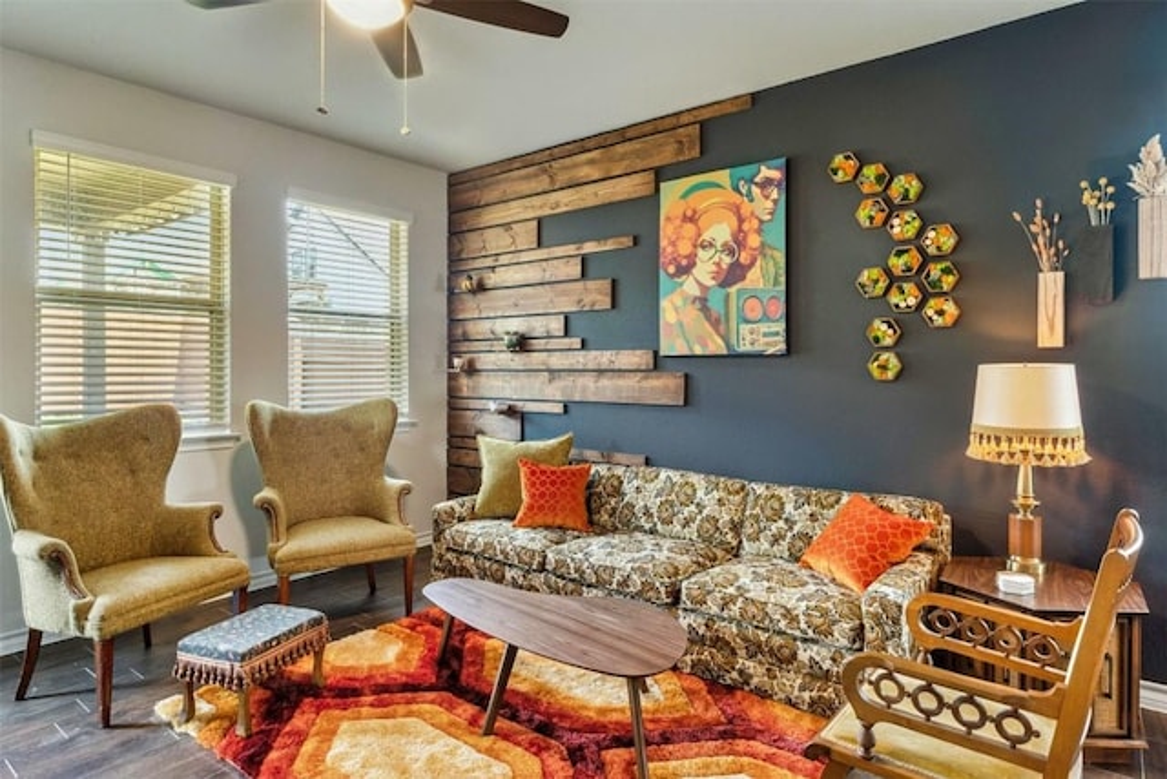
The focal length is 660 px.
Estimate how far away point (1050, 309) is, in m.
2.738
